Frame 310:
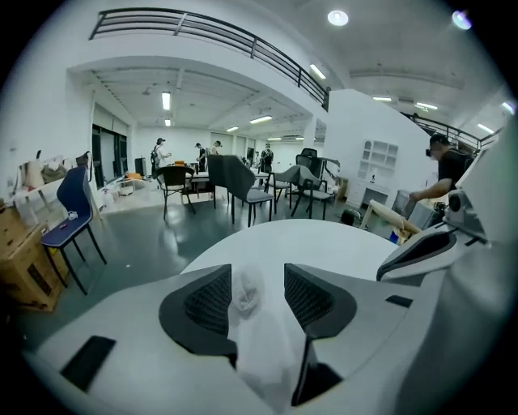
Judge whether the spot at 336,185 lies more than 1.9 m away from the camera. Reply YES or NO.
YES

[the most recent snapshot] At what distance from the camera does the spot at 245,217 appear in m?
1.77

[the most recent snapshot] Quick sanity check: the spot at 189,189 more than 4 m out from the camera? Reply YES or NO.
NO

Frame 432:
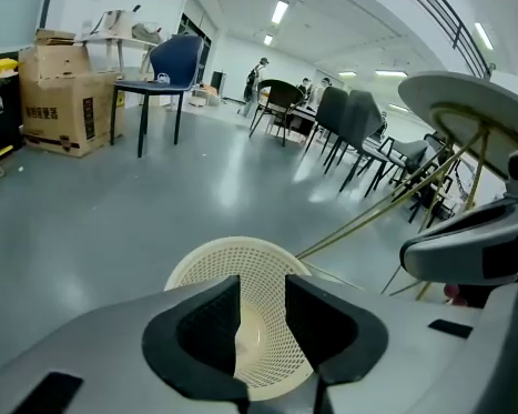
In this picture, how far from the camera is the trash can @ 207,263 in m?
0.33

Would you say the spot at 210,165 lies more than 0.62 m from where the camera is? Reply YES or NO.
YES

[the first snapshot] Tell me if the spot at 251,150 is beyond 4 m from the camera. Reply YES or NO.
YES

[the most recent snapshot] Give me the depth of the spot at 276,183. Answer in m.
1.17

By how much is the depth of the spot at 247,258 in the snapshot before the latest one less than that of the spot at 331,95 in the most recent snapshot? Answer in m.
1.26

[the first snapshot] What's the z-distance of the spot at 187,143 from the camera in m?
5.15

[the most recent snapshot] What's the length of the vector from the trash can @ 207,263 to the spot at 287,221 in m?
0.62

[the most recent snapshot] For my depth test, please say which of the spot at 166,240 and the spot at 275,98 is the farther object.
spot at 275,98

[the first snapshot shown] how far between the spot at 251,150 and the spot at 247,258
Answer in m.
5.19

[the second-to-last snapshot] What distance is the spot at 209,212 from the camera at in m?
1.80

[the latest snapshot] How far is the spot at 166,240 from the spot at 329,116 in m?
1.82

